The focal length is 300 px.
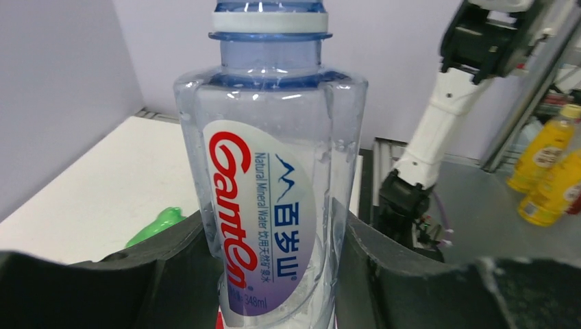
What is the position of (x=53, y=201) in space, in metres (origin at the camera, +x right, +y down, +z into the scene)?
(-0.510, 0.073, 0.633)

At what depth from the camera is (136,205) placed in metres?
0.638

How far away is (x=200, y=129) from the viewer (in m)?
0.069

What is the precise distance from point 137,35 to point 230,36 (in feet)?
3.008

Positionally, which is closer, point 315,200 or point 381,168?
point 315,200

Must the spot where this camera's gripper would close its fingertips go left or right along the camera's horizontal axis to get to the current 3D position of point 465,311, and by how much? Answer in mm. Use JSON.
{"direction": "right", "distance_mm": 28}

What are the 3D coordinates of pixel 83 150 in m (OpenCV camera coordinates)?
(-0.533, -0.046, 0.764)

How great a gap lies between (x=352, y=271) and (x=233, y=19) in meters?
0.074

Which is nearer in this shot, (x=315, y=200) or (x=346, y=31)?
(x=315, y=200)

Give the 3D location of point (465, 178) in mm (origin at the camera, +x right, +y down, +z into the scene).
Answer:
(451, 26, 750)

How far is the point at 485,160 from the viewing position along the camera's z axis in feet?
2.537

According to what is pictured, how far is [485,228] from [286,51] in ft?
2.377

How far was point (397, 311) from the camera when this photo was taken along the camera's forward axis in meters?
0.055

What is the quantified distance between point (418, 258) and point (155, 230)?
543 mm

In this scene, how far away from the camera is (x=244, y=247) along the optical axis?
0.078m

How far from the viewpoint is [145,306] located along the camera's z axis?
0.062m

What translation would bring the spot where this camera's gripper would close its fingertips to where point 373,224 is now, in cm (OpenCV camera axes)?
(18.4, 10.3, 48.1)

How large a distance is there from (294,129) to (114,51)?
0.924 meters

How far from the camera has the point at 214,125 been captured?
66mm

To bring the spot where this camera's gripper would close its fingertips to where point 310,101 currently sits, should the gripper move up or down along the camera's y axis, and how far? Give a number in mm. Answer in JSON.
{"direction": "up", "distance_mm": 31}

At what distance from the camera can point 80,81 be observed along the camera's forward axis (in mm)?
714

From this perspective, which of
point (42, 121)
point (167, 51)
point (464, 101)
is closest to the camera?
point (464, 101)

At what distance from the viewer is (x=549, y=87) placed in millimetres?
626

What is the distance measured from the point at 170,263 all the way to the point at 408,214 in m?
0.517

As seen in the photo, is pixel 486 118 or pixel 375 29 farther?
pixel 486 118

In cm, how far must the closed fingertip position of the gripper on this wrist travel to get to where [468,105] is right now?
39.2

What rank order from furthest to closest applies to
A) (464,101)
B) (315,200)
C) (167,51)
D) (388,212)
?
(167,51) > (388,212) > (464,101) > (315,200)
